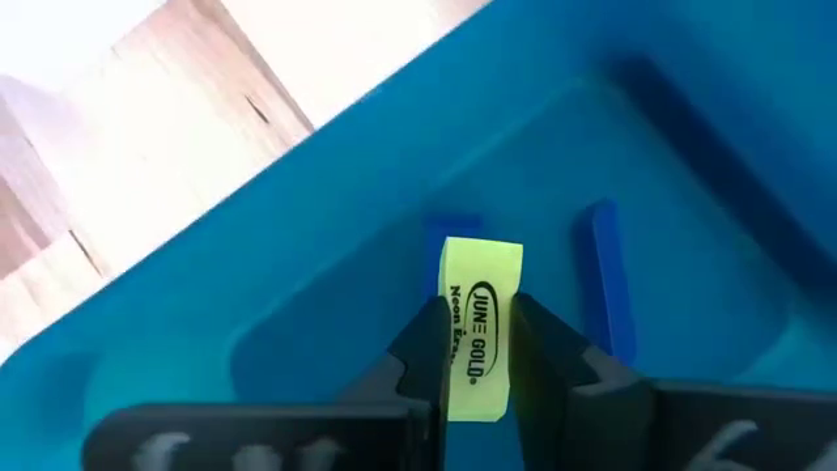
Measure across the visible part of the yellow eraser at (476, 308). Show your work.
Real span: about 4.5 cm
Opposite edges: (465, 420), (483, 239)
Span in pixels = sqrt((483 - 465)^2 + (420 - 239)^2) = 182 px
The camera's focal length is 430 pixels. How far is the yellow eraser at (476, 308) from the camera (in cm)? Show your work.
Depth = focal length * real span / span in pixels = 430 * 4.5 / 182 = 10.6 cm
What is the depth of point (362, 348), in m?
0.144
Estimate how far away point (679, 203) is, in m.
0.141
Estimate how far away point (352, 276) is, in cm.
14.6
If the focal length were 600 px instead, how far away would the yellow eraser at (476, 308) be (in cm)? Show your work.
Depth = focal length * real span / span in pixels = 600 * 4.5 / 182 = 14.8 cm
